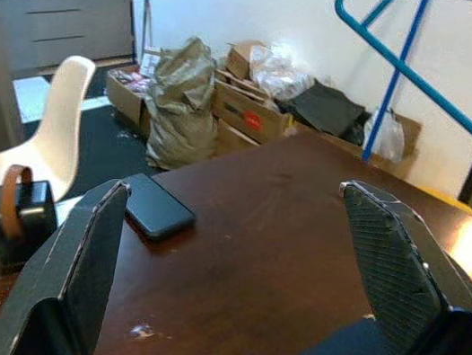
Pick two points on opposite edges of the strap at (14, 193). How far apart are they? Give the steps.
Real size: about 8.0 cm
Edge pixels: (8, 238), (19, 164)
Apparent size = sqrt((19 - 8)^2 + (238 - 164)^2) = 75 px
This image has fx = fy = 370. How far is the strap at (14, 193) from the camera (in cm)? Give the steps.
Depth = focal length * real size / apparent size = 370 * 8.0 / 75 = 39.5 cm
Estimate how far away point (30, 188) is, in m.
0.407
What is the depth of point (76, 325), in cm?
7.1
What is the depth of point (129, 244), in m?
0.435
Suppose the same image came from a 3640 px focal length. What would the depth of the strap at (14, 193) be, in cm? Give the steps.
Depth = focal length * real size / apparent size = 3640 * 8.0 / 75 = 388.3 cm
